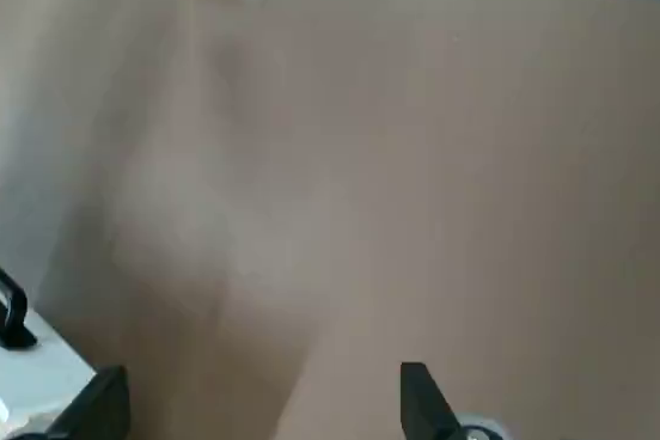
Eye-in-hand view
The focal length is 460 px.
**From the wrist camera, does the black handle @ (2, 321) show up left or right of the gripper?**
Left

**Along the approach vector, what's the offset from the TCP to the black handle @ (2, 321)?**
8 inches

